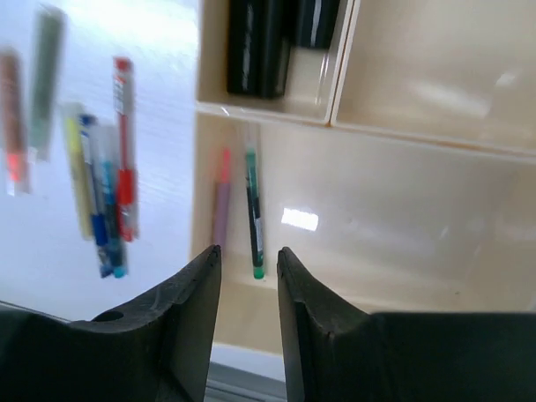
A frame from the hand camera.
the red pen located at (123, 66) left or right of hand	Left
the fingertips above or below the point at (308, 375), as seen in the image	Above
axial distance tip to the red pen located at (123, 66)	15.8 cm
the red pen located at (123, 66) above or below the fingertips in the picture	Above
